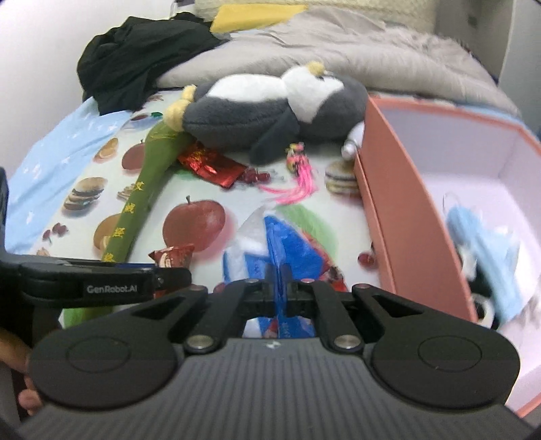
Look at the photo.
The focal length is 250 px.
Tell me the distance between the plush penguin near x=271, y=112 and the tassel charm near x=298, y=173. 96 millimeters.
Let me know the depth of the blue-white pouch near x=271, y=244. 154 millimeters.
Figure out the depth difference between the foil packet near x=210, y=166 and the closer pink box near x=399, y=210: 173 millimeters.
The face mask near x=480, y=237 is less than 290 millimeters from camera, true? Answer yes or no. Yes.
